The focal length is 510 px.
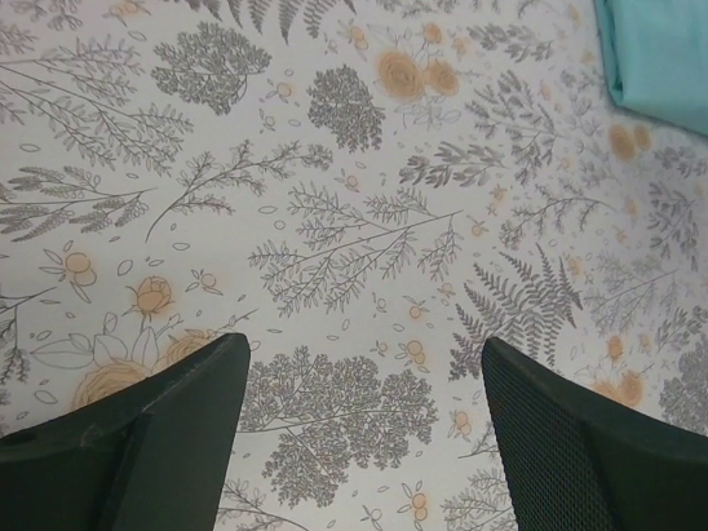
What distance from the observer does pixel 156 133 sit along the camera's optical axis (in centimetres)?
28.5

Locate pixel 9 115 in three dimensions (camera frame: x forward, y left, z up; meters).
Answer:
(0.253, 0.169, 0.073)

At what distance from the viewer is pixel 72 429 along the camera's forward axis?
78mm

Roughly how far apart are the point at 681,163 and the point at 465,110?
30.8cm

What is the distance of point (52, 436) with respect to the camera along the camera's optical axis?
0.075m

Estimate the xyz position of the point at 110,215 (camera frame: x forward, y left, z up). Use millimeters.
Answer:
(264, 125, 26)

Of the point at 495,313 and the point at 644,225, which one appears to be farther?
the point at 644,225

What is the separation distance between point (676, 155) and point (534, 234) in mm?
265

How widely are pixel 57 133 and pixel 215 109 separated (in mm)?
85

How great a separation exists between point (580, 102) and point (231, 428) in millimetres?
470

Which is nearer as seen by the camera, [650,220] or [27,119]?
[27,119]

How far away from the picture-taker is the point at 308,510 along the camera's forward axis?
277 millimetres

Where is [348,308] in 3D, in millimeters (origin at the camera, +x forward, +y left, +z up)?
(317, 3, -27)

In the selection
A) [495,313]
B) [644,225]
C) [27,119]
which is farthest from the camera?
[644,225]

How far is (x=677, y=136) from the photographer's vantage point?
0.558m

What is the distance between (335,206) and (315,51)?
109 mm

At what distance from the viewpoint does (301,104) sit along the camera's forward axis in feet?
1.093

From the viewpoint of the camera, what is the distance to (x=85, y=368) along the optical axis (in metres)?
0.243

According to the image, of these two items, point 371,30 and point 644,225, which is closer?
point 371,30

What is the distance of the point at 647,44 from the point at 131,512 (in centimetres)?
60.3

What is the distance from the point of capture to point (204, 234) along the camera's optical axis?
0.285 meters

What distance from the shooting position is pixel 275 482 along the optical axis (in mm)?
272

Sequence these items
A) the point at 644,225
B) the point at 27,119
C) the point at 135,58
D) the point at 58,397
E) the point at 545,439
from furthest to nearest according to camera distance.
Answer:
the point at 644,225 > the point at 135,58 > the point at 27,119 > the point at 58,397 > the point at 545,439
